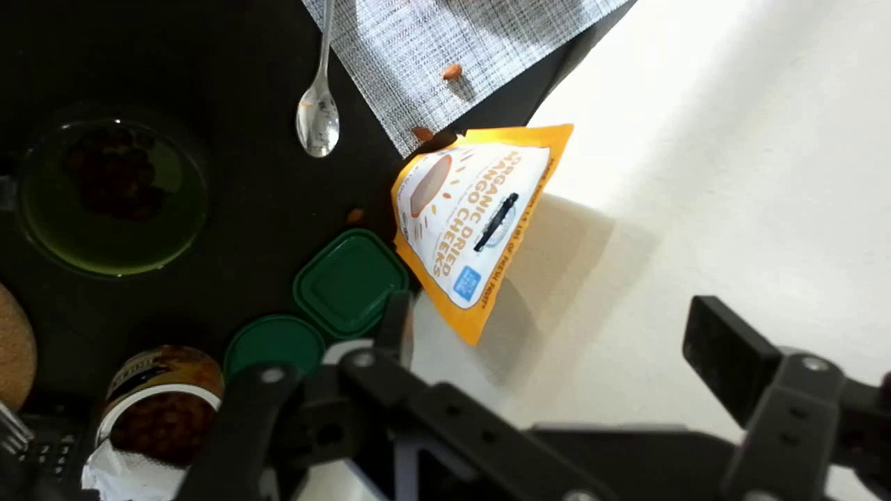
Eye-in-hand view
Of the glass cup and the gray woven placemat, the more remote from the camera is the gray woven placemat.
